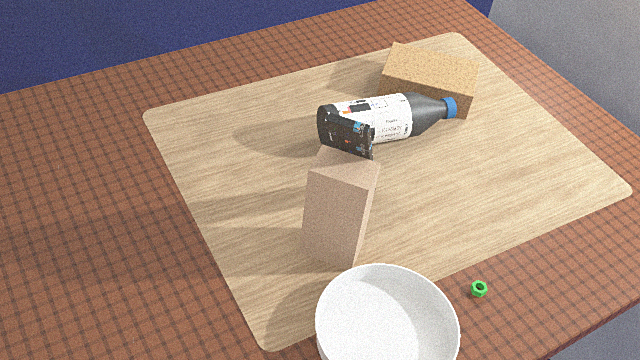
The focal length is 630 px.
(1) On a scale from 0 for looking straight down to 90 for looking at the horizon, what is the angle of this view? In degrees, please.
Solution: 43
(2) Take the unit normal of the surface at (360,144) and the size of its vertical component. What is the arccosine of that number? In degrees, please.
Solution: 59
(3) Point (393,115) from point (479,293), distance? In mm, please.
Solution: 258
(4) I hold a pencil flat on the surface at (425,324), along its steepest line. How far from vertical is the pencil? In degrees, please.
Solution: 90
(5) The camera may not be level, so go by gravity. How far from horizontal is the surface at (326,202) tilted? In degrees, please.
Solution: 90
